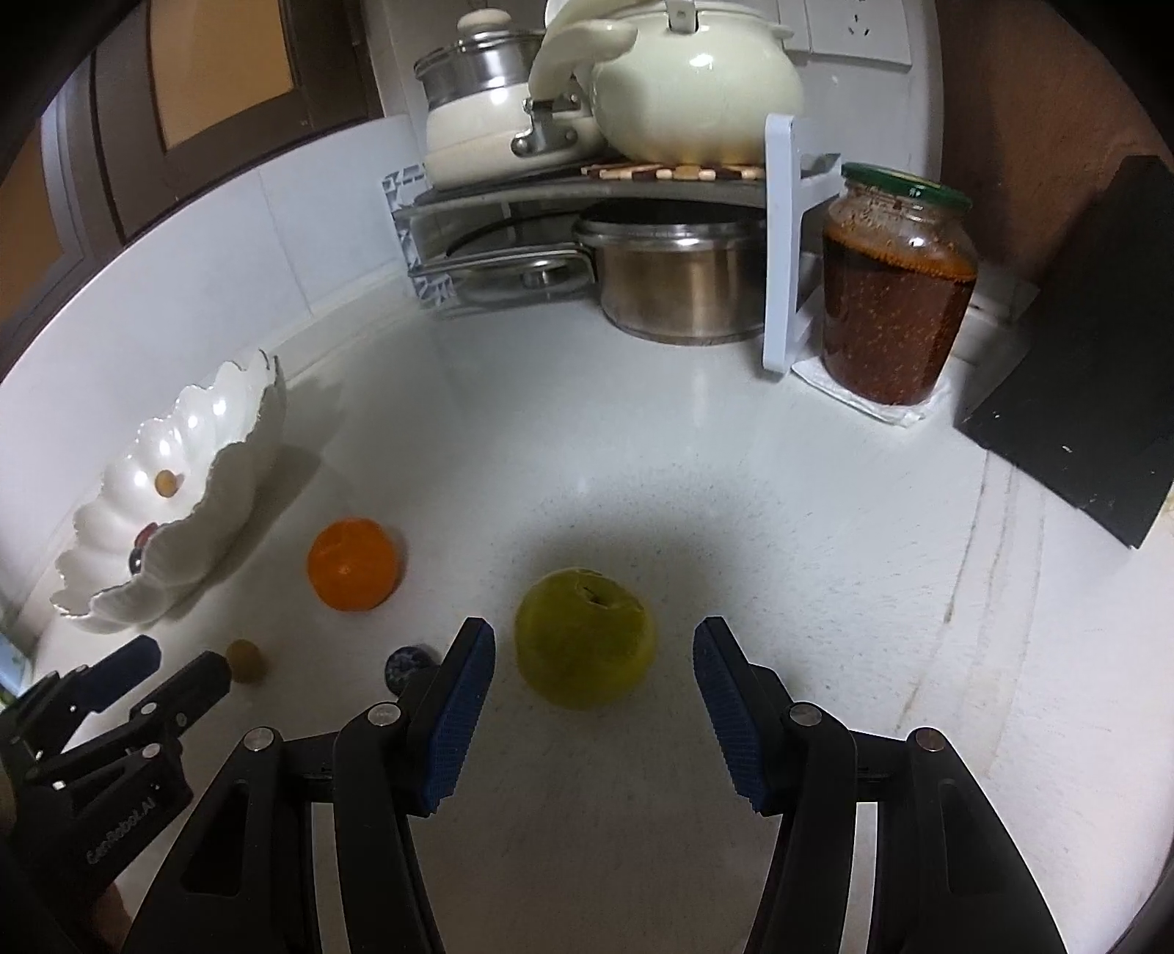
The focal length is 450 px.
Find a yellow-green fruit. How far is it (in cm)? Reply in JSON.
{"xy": [585, 637], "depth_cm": 12.7}
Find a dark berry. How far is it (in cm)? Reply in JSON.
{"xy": [397, 667], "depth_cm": 15.7}
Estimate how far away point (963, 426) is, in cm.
21.7
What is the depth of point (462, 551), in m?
0.21
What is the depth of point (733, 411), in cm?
25.5
